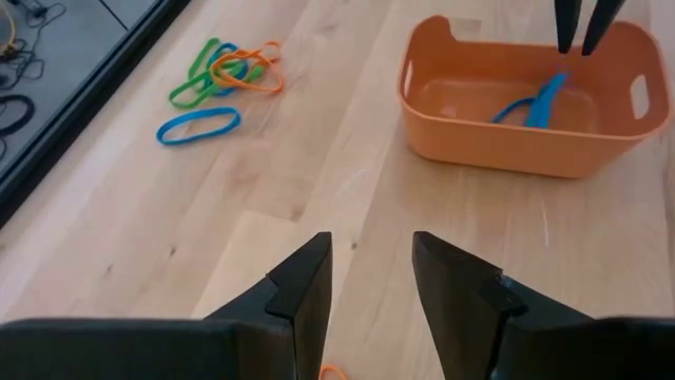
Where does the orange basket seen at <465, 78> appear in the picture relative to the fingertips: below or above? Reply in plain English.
The orange basket seen at <465, 78> appears above the fingertips in the picture.
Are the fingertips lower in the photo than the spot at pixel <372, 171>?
Yes.
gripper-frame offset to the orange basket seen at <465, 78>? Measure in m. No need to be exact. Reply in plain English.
The fingertips will meet the orange basket seen at <465, 78> after a gripper-frame move of 0.09 metres to the right, 0.05 metres up and 0.20 metres forward.
